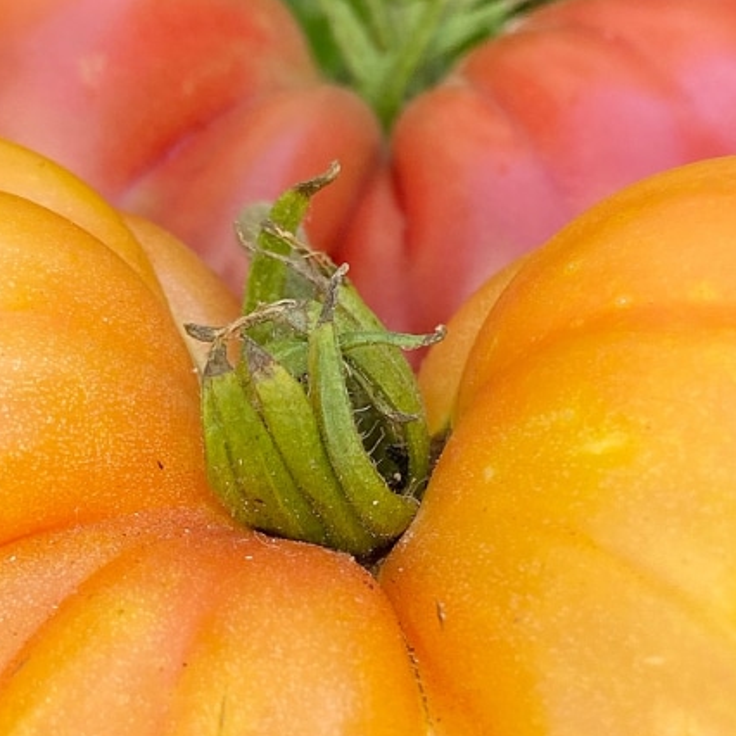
- Is it the case that the red tomato at <265, 111> is closer to the camera than the spot at <311, 334>? (Y/N)
= N
- Estimate the distance that separates the spot at <676, 31> and the green calyx on tomato at <311, 396>. Use mm. A rough figure will do. Number only.
= 76
- Guess how far the green calyx on tomato at <311, 396> is from the lens. Use mm. A rough figure will do. Number only.
= 227
